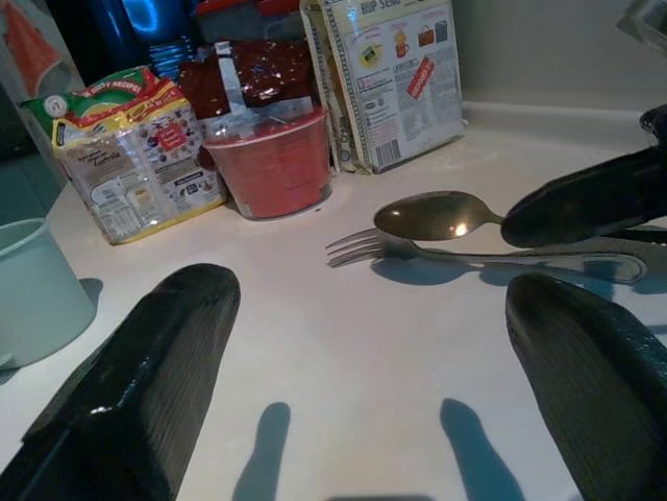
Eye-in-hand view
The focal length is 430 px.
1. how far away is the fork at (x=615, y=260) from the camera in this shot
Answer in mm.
219 millimetres
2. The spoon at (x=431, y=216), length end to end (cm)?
6.8 centimetres
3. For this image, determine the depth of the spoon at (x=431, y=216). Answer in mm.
234 millimetres
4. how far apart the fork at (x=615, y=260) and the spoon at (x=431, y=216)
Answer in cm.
9.6 centimetres
